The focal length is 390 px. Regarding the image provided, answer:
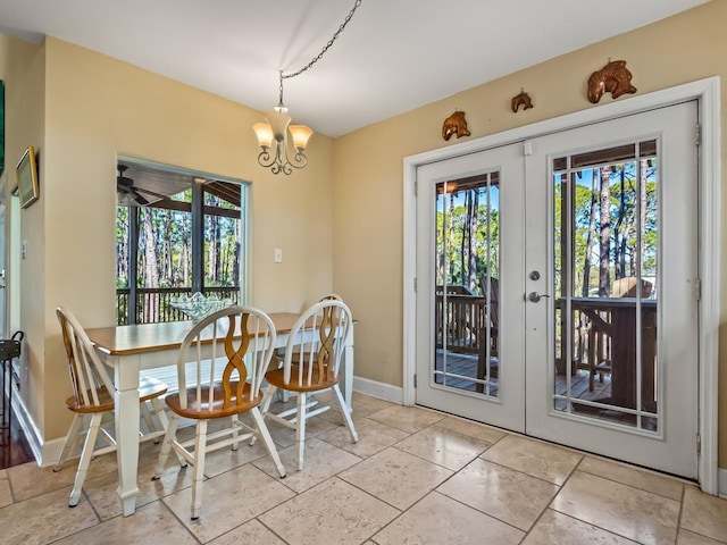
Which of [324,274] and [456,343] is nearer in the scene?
[456,343]

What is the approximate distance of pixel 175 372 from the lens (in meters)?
2.80

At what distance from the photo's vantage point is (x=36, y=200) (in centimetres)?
232

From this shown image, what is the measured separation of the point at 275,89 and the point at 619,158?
231cm

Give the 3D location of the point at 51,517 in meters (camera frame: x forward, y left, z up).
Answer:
(1.67, 1.35, -1.06)

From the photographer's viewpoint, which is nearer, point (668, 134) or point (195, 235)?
point (668, 134)

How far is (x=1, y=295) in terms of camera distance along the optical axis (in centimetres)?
376

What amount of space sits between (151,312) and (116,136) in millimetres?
1199

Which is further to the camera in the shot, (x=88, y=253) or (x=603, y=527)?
(x=88, y=253)

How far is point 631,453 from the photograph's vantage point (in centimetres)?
215

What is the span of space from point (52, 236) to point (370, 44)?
7.06 feet

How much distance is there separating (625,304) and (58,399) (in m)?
3.29

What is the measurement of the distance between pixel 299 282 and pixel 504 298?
5.90ft

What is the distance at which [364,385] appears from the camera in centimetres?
349

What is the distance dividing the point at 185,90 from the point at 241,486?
2607mm

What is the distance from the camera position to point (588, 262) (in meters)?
2.31

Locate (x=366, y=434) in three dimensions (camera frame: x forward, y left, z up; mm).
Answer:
(2572, -19, -1078)

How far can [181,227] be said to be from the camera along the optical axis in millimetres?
2930

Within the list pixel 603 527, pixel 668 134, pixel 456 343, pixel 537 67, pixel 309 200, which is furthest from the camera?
pixel 309 200

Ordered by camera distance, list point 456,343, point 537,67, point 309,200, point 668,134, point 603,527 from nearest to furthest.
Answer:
point 603,527
point 668,134
point 537,67
point 456,343
point 309,200

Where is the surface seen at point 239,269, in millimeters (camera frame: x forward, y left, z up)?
(3219, 1036, 24)

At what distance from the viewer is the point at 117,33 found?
7.15 ft

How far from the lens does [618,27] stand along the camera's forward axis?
2.10 m
